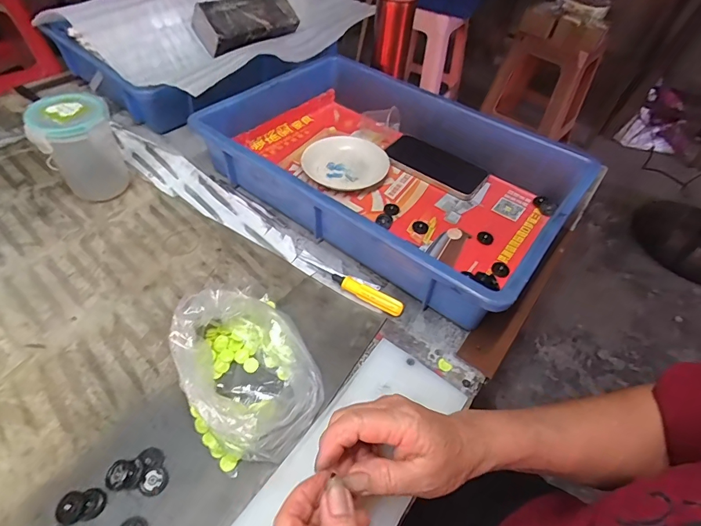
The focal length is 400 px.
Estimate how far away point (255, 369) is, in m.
0.309
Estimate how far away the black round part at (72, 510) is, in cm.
28.4
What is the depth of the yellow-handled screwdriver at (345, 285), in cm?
43.3
